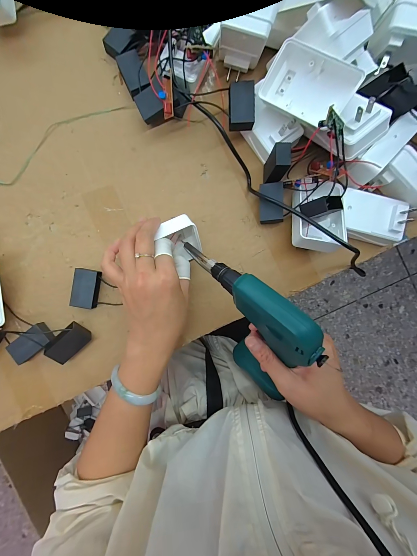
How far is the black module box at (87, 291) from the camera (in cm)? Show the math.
Endpoints: (88, 269), (82, 308)
Actual span ≈ 5.1 cm
Apparent span = √((88 - 82)² + (308 - 269)²) = 39 px
Focal length ≈ 230 px
Depth = focal length · actual span / apparent span = 230 · 5.1 / 39 = 30.1 cm
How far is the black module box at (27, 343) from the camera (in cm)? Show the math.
Endpoints: (11, 357), (50, 329)
Actual span ≈ 6.0 cm
Apparent span = √((50 - 11)² + (357 - 329)²) = 48 px
Depth = focal length · actual span / apparent span = 230 · 6.0 / 48 = 28.8 cm
